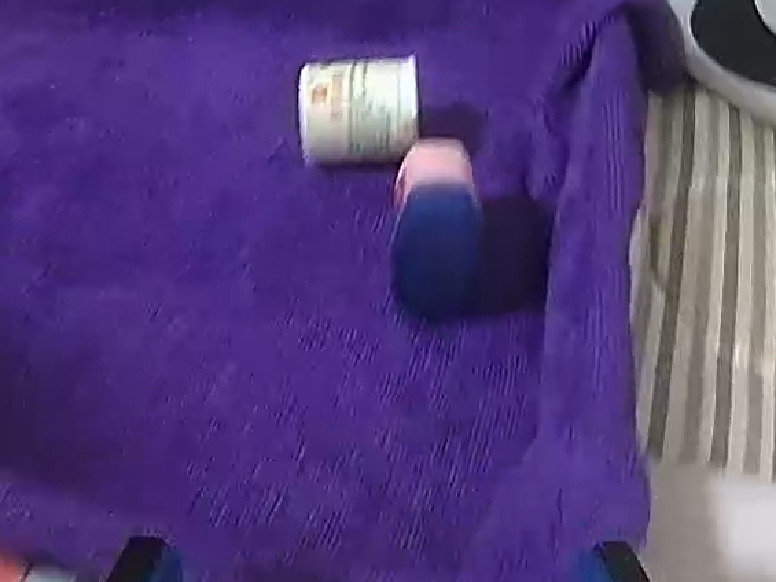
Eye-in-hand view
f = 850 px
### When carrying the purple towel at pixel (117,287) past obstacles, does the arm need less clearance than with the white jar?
no

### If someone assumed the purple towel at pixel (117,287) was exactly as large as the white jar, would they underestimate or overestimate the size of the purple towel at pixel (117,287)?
underestimate

